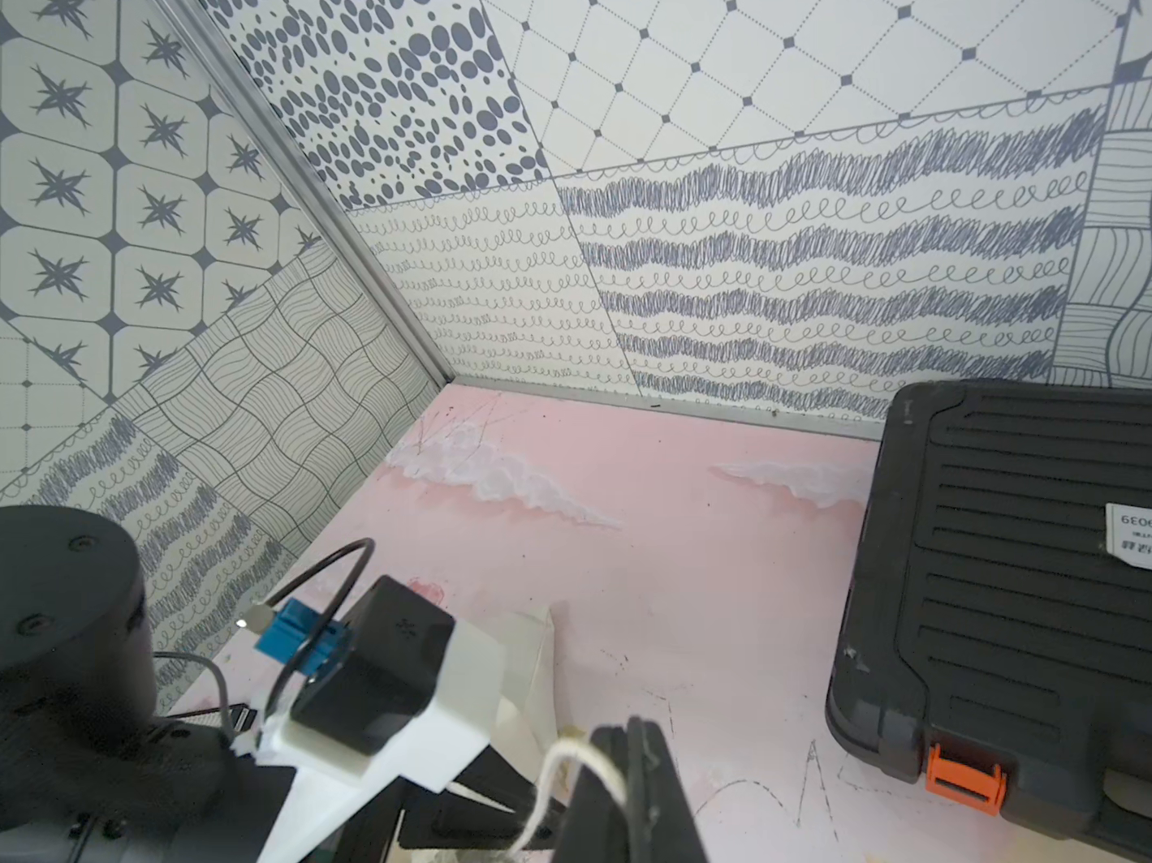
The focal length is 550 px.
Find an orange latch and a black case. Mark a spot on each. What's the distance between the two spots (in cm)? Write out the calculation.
Orange latch: at (965, 785), depth ≈ 29.5 cm
Black case: at (1079, 670), depth ≈ 28.9 cm
Gap across the image ≈ 8.3 cm
Depth gap = 29.5 - 28.9 = 0.6 cm
Straight-line distance = √(gap across the image² + depth gap²) = √(8.3² + 0.6²) = 8.3 cm
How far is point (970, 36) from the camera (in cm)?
31.3
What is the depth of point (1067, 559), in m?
0.326
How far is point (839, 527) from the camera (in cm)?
47.8
